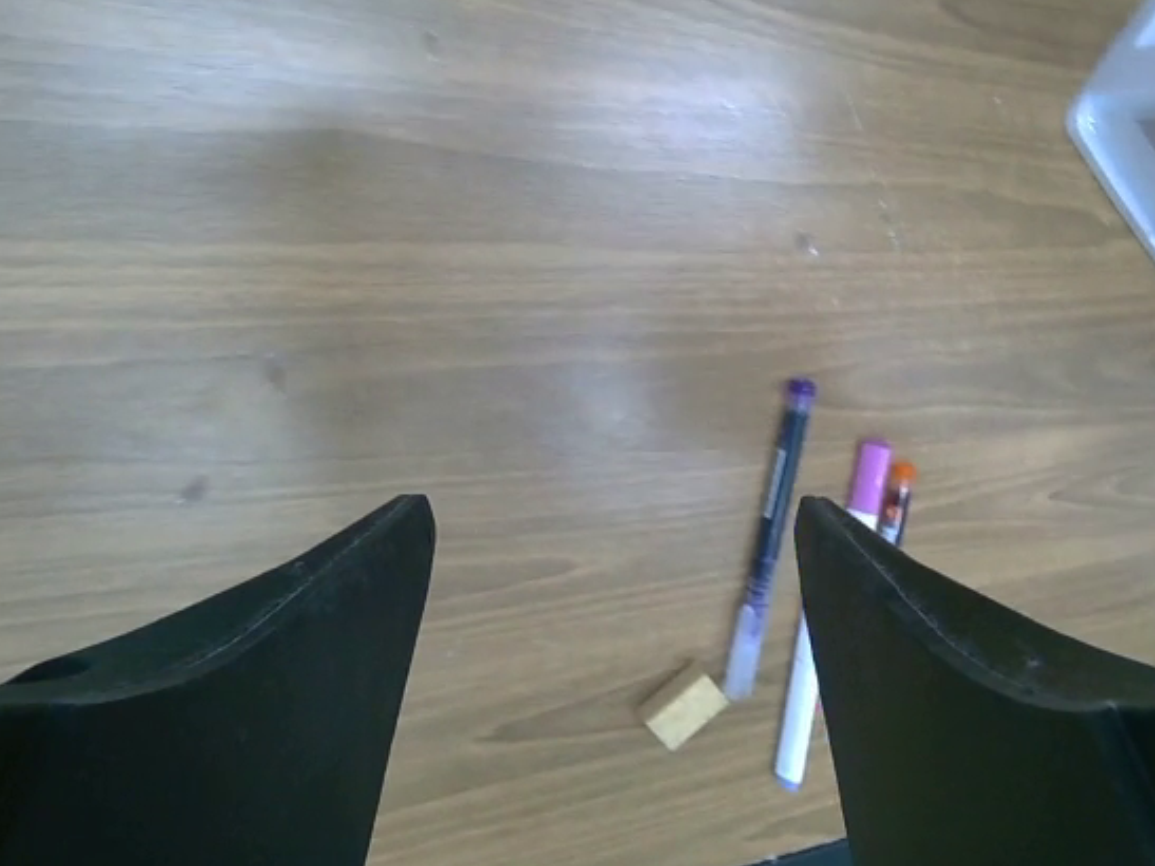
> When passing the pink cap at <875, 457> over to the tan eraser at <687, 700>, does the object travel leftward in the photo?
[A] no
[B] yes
[B]
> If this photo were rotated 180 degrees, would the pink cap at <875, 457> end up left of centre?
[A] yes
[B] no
[A]
